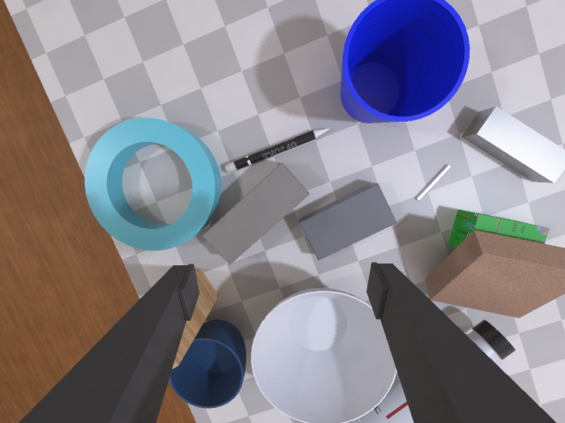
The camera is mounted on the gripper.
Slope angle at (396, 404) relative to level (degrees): 46°
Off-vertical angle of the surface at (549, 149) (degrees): 90°
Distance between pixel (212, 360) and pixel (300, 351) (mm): 89 mm
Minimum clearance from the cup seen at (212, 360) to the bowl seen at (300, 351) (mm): 15 mm
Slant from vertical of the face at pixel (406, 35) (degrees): 8°
